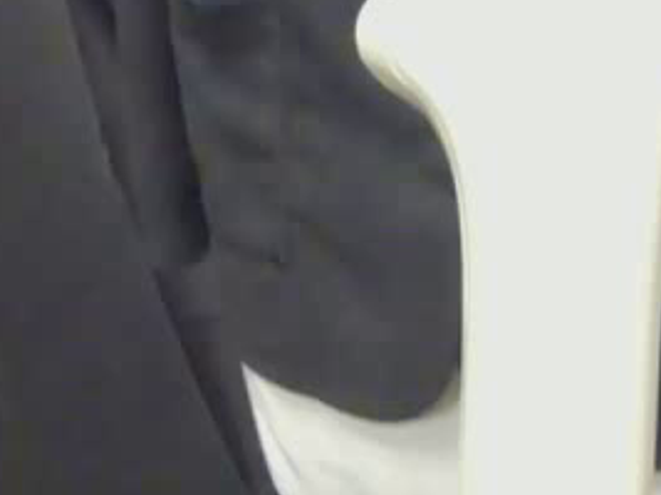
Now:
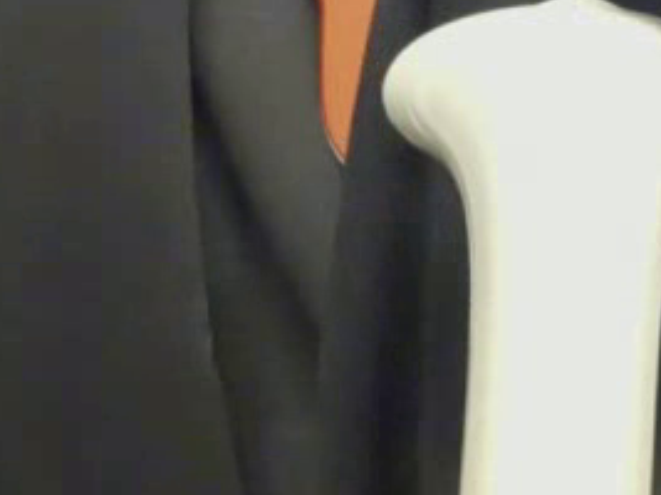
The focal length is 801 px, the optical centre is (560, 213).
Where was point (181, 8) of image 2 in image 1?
out of view
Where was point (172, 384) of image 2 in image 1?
[82, 219]
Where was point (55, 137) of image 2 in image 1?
out of view
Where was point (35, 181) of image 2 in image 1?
out of view
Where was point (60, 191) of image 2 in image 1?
out of view
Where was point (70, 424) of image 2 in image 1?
out of view
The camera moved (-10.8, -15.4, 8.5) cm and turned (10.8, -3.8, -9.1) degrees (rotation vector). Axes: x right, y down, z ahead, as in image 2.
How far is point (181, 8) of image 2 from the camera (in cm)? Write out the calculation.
Same point in image 1: out of view, so can't triangulate
Depth by eye ≈ 78.0 cm
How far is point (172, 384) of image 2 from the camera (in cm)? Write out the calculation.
Same point in image 1: (82, 219)
Lens distortion: too large to triangulate
Depth by eye ≈ 89.3 cm
